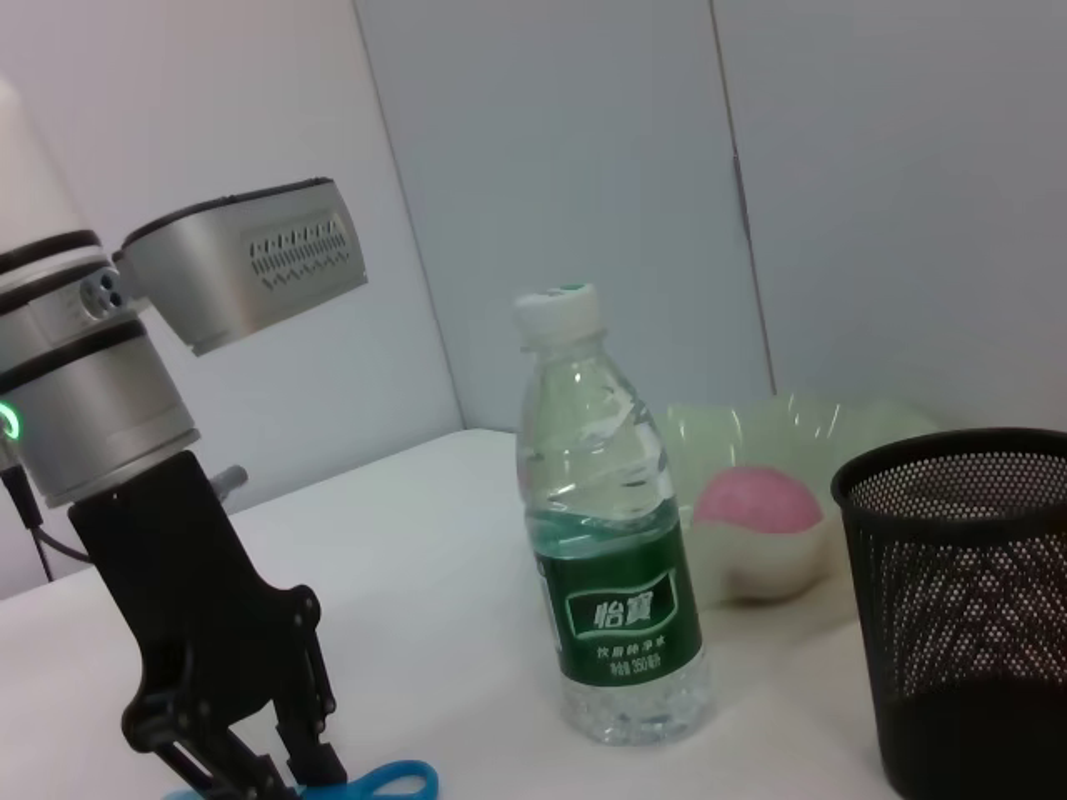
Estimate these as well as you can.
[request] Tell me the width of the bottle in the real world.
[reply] Around 5.6 cm across.
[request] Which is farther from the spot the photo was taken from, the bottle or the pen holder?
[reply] The more distant is the bottle.
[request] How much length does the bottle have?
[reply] That's around 17.8 cm.
